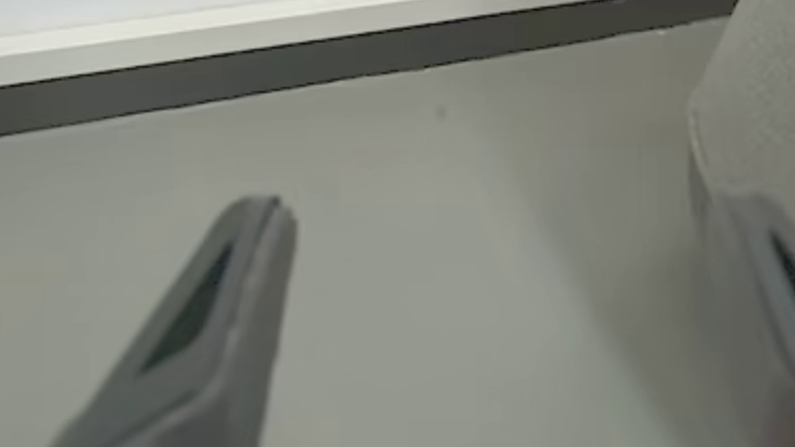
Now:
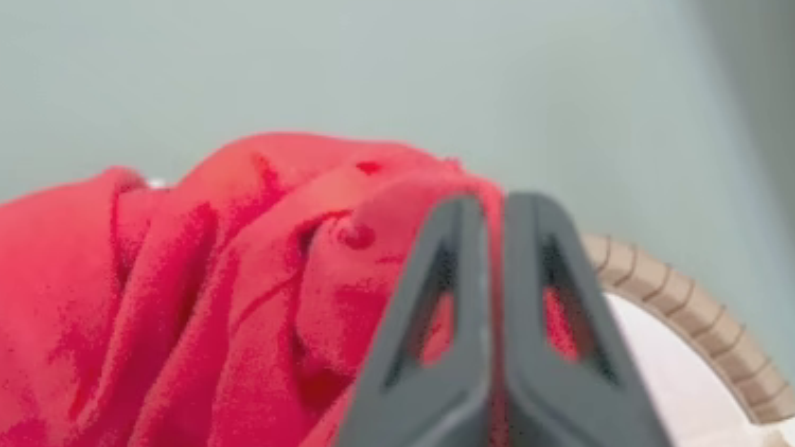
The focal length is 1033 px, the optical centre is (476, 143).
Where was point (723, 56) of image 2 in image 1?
[662, 399]
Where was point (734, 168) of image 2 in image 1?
out of view
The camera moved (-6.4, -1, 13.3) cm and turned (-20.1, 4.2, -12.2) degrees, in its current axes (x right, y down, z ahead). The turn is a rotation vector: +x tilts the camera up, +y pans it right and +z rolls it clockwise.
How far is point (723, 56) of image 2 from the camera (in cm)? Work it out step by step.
Same point in image 1: (662, 399)
Lens distortion: small
With the camera's turn undone = (662, 399) rotated by (20.1, -4.2, 12.2) degrees = (562, 57)
Shift in x = 562 - 723 = -161 px
Pixels from centre = 562 - 476 = 86 px
Depth = (focal length × move right - pixels from centre × move ahead) / shift = (1033 × (-6.4) - 86 × 13.3) / (-161) = (-6611.2 - 1143.8) / (-161) = -7755 / (-161) = 48.2 cm
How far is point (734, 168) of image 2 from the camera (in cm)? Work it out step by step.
Same point in image 1: out of view, so can't triangulate
Depth by eye ≈ 46.0 cm
